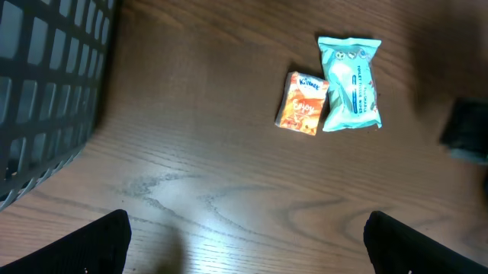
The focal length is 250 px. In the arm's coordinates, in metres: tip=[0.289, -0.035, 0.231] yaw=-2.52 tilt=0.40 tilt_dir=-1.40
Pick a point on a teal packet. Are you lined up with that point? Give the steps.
Teal packet: at (348, 53)
Where the gripper would land: (212, 144)
Error right in the image ≈ 0.167 m
Error up in the image ≈ 0.119 m
Image right, in the arm's axes = (cos(yaw), sin(yaw)) = (cos(-2.52), sin(-2.52)) = (-0.813, -0.582)
Image up, in the arm's axes = (-sin(yaw), cos(yaw)) = (0.582, -0.813)
Move = error right × image right + error up × image up = 0.167 × (-0.813, -0.582) + 0.119 × (0.582, -0.813) = (-0.067, -0.194) m
Goal = tip + move = (0.289, -0.035) + (-0.067, -0.194) = (0.222, -0.229) m
Distance to move = √((-0.067)² + (-0.194)²) = 0.205 m
Lined up (within 0.02 m)? 0.205 ≥ 0.02, so no
